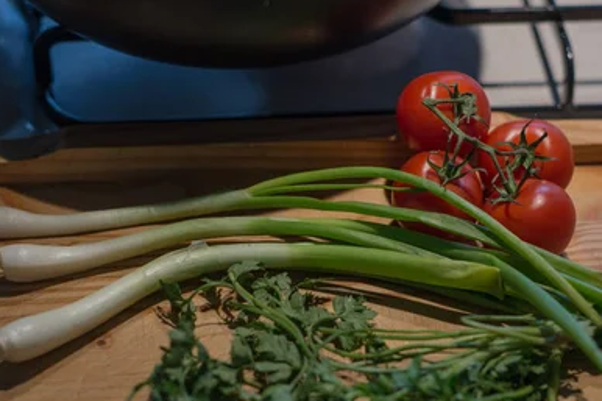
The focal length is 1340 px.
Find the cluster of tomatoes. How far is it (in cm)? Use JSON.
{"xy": [485, 161], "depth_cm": 78.1}
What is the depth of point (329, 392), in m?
0.66
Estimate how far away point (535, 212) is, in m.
0.74
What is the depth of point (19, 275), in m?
0.75
